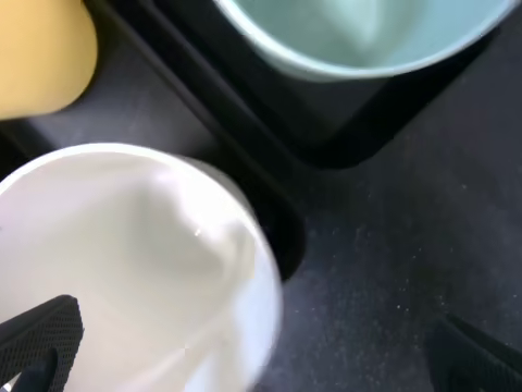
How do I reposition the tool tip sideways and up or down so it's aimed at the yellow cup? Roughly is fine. The move is 6 centimetres to the left and 7 centimetres up.
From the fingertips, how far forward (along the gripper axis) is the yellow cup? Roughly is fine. 2 centimetres ahead.
